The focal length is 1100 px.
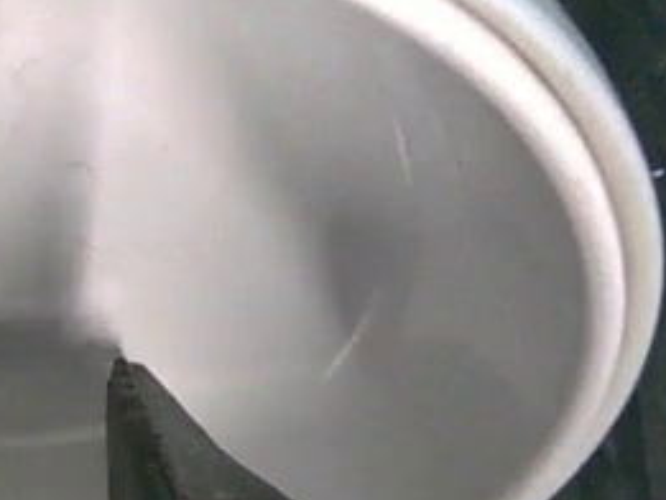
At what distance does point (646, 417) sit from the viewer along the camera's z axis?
0.175 metres

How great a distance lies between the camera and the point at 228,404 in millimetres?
151

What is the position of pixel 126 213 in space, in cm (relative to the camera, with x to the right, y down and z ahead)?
(-2.7, -0.5, 14.5)

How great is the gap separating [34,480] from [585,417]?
76 millimetres

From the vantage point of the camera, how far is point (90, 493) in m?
0.152

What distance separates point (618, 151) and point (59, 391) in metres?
0.086

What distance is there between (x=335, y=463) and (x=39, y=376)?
43 millimetres

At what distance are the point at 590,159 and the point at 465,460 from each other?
42 mm

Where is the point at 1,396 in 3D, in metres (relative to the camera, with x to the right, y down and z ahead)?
(-0.047, 0.021, 0.151)

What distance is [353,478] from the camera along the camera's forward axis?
0.140m

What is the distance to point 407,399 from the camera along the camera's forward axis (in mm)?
137

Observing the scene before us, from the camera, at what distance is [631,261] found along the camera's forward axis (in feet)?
0.353

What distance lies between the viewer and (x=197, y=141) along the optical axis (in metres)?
0.140

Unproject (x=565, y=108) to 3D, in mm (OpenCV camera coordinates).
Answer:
(18, -11, 96)

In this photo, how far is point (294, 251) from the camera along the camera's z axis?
0.144m

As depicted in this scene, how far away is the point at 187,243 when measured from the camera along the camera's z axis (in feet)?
0.481

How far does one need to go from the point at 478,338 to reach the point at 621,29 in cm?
6.7
